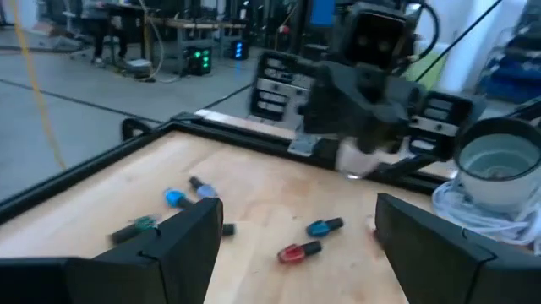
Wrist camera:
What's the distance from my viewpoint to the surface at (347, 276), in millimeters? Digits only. 340
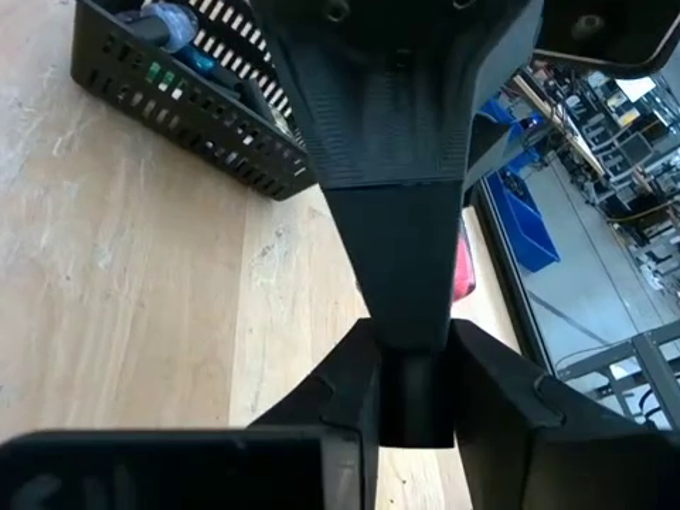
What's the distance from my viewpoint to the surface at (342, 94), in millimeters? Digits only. 74
